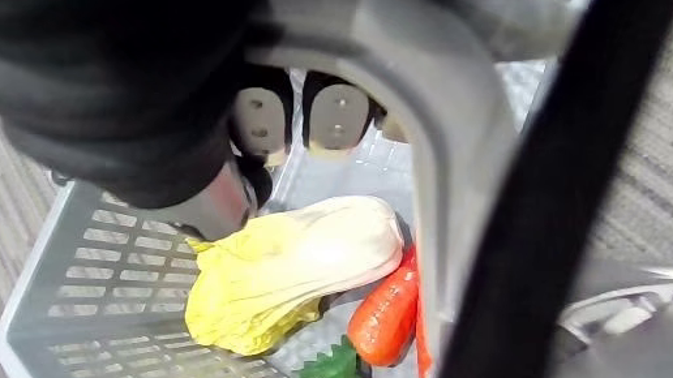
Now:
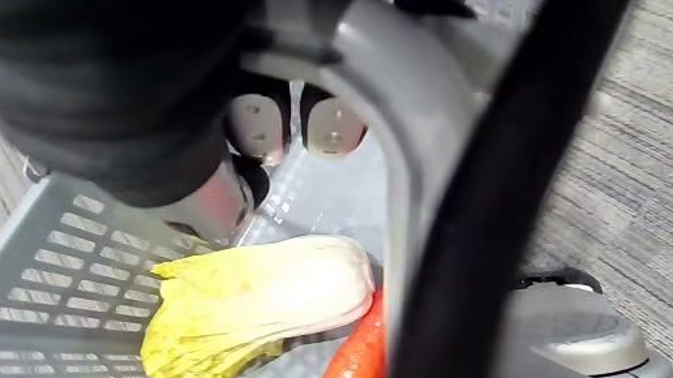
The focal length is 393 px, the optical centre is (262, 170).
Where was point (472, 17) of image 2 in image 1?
on the gripper
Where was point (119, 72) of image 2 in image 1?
on the gripper
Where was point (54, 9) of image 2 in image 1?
on the gripper
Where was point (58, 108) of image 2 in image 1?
on the gripper
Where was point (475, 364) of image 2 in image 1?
on the gripper
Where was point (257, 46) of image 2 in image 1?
on the gripper
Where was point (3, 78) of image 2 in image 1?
on the gripper
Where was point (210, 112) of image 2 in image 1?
on the gripper
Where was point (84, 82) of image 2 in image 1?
on the gripper
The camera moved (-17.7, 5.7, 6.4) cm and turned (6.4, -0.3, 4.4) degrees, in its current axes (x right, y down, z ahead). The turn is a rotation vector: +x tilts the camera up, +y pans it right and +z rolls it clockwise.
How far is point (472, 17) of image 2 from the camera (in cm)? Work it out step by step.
In image 1: it moves with the camera, so can't triangulate
Depth by eye ≈ 6.8 cm
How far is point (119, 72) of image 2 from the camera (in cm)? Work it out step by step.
In image 1: it moves with the camera, so can't triangulate
Depth by eye ≈ 5.7 cm
